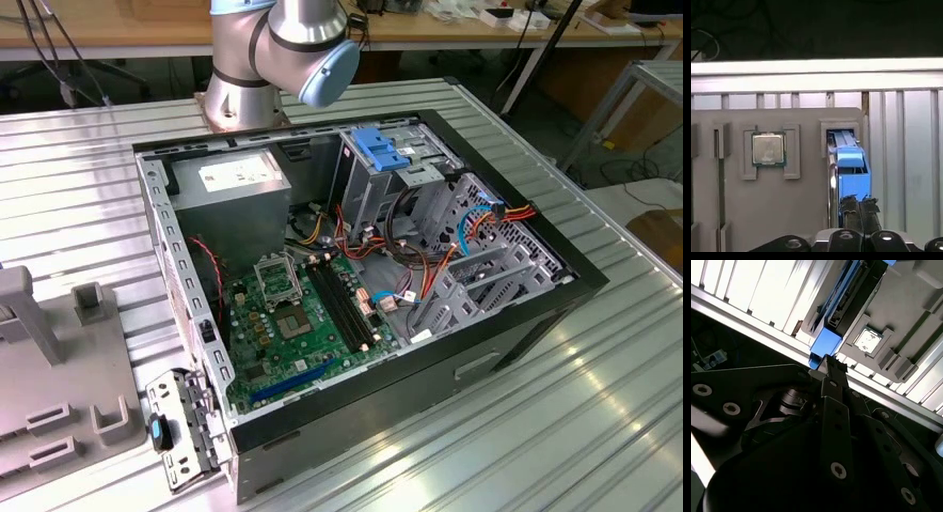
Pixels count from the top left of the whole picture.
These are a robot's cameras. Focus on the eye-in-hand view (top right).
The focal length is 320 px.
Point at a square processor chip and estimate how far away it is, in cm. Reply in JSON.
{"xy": [768, 150], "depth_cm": 34.1}
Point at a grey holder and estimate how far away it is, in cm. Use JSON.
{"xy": [805, 203], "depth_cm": 35.3}
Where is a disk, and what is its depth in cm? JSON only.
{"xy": [850, 159], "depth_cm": 20.1}
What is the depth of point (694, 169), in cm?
35.0
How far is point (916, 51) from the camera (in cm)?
120.2
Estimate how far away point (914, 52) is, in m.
1.202
